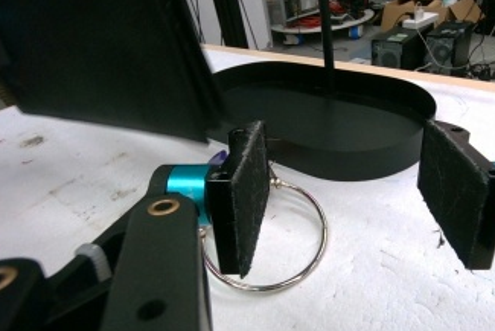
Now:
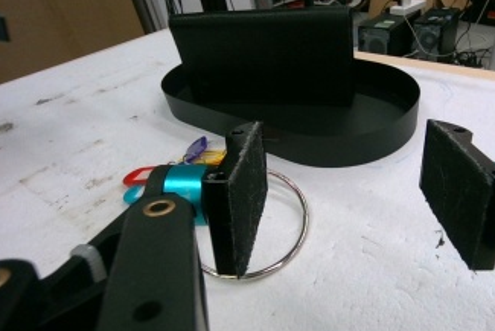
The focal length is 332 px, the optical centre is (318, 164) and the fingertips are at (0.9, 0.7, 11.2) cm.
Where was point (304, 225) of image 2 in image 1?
[323, 239]
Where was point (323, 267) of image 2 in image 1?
[342, 281]
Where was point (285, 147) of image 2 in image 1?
[302, 160]
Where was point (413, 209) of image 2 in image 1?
[431, 223]
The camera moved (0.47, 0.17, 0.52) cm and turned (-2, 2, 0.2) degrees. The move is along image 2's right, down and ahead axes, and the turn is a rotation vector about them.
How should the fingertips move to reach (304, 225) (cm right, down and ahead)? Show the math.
In image 1: (323, 239)
Lens distortion: small
With the camera's turn undone = (323, 239) rotated by (2, -2, -0.2) degrees = (312, 227)
Disparity in x = 312 − 304 = 8 px, too small to triangulate
Estimated depth ≈ 22.0 cm
Right of the camera = (x − centre x) × depth ÷ focal length = (304 − 318) × 22.0 ÷ 332 = -0.9 cm
Down from the camera = (y − centre y) × depth ÷ focal length = (225 − 164) × 22.0 ÷ 332 = 4.0 cm
Offset = (right, down, depth) − fingertips = (-0.9, 4.0, 22.0) − (0.9, 0.7, 11.2) = (-1.8, 3.3, 10.8) cm
Between the fingers? no
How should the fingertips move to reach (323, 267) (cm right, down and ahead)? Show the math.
In image 1: (342, 281)
Lens distortion: small
With the camera's turn undone = (342, 281) rotated by (2, -2, -0.2) degrees = (331, 268)
Disparity in x = 331 − 323 = 8 px, too small to triangulate
Estimated depth ≈ 19.5 cm
Right of the camera = (x − centre x) × depth ÷ focal length = (323 − 318) × 19.5 ÷ 332 = 0.3 cm
Down from the camera = (y − centre y) × depth ÷ focal length = (267 − 164) × 19.5 ÷ 332 = 6.0 cm
Offset = (right, down, depth) − fingertips = (0.3, 6.0, 19.5) − (0.9, 0.7, 11.2) = (-0.6, 5.3, 8.3) cm
Between the fingers? no
